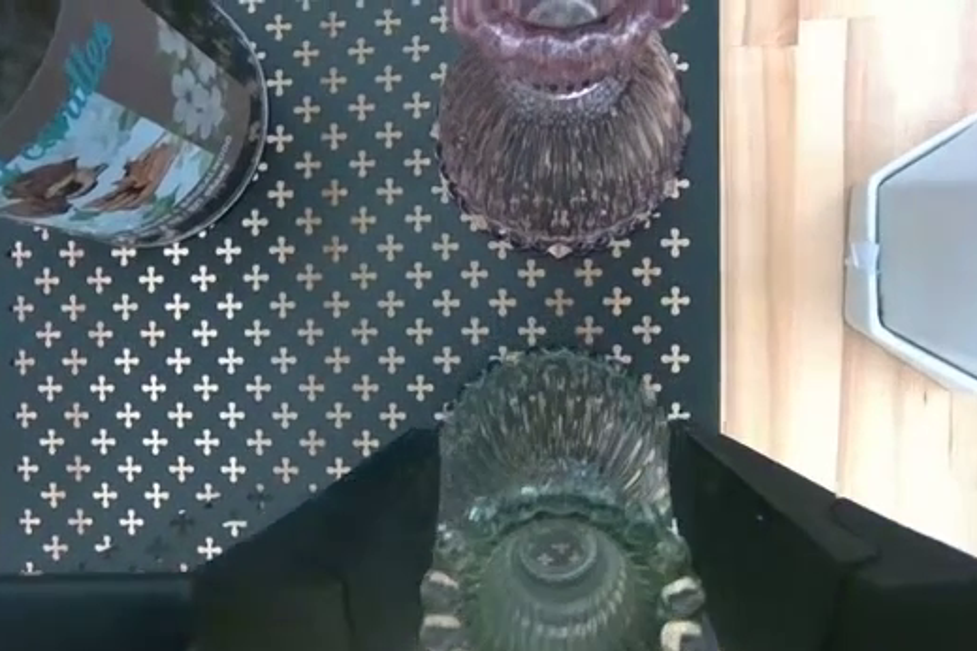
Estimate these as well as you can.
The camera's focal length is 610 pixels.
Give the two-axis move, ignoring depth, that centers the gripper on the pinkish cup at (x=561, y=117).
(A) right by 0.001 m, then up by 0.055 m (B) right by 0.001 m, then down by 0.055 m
(A)

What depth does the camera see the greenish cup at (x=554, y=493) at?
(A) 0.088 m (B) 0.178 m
(A)

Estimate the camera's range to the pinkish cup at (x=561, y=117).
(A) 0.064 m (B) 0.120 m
(B)

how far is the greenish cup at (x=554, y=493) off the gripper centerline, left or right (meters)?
left by 0.003 m

